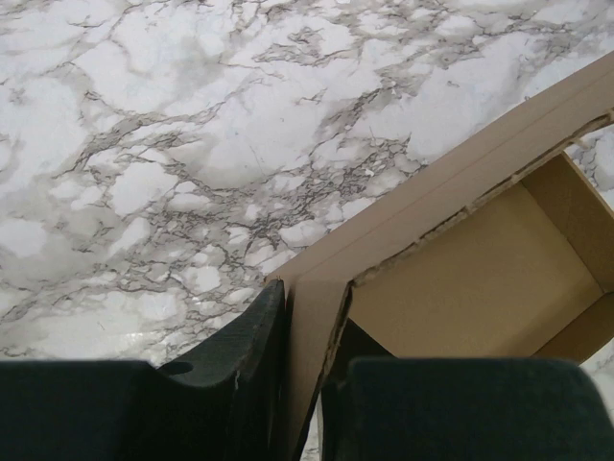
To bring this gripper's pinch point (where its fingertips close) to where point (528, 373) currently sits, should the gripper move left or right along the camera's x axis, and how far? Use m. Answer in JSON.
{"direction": "right", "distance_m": 0.021}

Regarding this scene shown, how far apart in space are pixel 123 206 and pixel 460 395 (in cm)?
36.6

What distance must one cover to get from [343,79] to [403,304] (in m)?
0.22

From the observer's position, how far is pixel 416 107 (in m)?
0.40

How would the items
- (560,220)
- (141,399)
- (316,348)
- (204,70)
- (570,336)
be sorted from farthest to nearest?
(204,70)
(560,220)
(570,336)
(316,348)
(141,399)

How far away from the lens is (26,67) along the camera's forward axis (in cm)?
37.2

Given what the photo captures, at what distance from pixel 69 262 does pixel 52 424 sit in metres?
0.36

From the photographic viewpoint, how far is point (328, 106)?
39.0cm

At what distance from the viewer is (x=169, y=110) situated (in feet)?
1.23

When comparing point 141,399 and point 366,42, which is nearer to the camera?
point 141,399

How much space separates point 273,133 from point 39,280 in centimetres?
23.0

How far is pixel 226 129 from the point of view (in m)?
0.38

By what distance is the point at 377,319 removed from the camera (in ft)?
1.11

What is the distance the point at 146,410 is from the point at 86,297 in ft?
1.13

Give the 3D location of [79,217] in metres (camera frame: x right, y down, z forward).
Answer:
(-0.190, -0.011, 0.351)

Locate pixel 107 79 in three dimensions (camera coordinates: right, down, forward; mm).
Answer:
(-178, -135, 376)

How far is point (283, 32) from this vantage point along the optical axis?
1.316 feet

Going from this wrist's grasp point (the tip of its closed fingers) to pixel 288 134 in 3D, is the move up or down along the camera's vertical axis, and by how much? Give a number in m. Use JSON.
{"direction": "up", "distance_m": 0.107}

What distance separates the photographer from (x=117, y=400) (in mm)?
33

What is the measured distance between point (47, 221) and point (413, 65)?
360 mm

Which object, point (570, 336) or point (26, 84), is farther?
point (26, 84)

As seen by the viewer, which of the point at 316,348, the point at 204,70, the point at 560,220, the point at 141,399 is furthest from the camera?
the point at 204,70

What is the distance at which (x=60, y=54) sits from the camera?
377mm

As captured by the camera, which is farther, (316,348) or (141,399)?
(316,348)

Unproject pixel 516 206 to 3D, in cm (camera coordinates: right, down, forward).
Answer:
(18.6, -2.1, 36.2)

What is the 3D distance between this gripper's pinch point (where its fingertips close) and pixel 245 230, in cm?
21.9

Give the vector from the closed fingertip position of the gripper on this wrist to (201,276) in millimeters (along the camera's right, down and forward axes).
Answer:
(-85, 18, 202)
